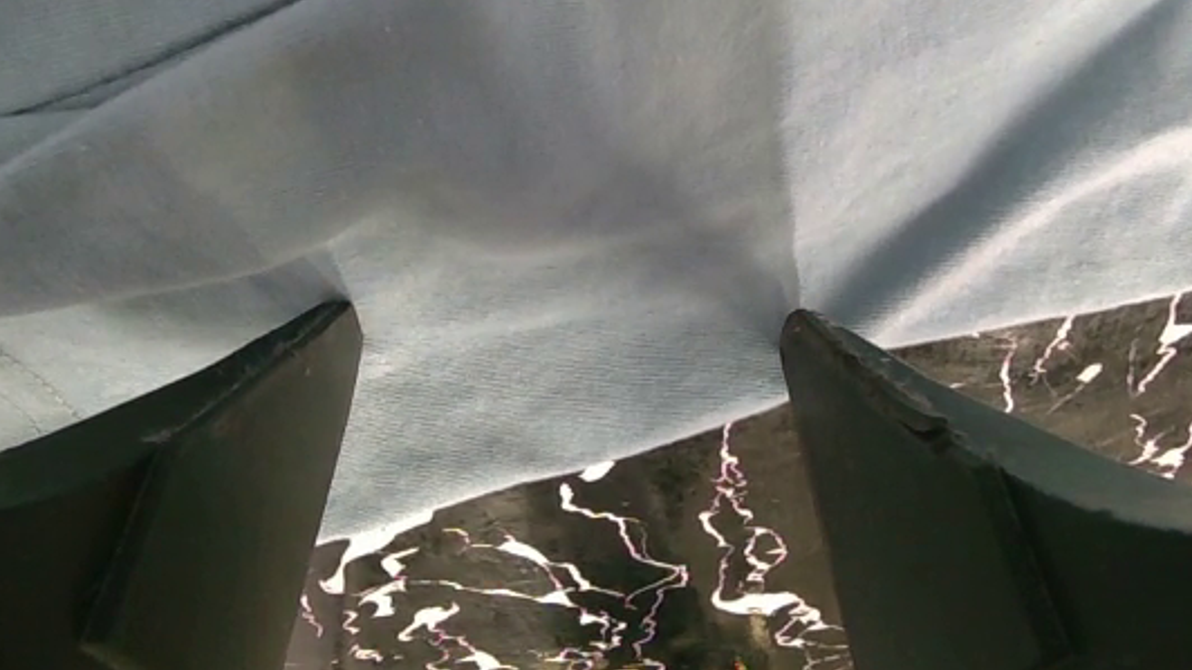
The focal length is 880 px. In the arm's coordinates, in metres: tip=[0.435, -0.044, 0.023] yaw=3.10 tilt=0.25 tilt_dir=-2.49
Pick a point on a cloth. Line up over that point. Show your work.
Cloth: at (585, 23)
Spot straight below the gripper: (561, 308)
Offset right in the picture ~ 0.003 m
Offset up in the picture ~ 0.056 m
Picture right, in the arm's axes = (cos(yaw), sin(yaw)) = (cos(3.10), sin(3.10)) = (-0.999, 0.042)
Picture up, in the arm's axes = (-sin(yaw), cos(yaw)) = (-0.042, -0.999)
Move = offset right * picture right + offset up * picture up = 0.003 * (-0.999, 0.042) + 0.056 * (-0.042, -0.999) = (-0.005, -0.056) m
Goal = tip + move = (0.435, -0.044) + (-0.005, -0.056) = (0.430, -0.100) m
Length of the move = sqrt((-0.005)**2 + (-0.056)**2) = 0.056 m
Already lined up (within 0.02 m)? 0.056 >= 0.02, so no
